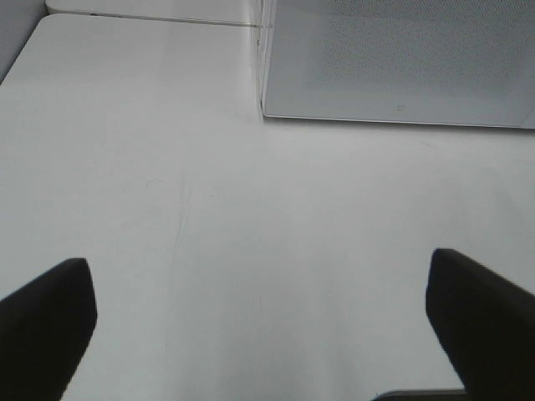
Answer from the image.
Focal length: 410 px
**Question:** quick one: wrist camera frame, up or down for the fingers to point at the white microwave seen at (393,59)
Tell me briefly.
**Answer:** Move the hand up.

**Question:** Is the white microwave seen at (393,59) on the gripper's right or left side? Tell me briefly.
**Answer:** That's right.

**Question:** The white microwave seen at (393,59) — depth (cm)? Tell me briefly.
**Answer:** That's 47.4 cm.

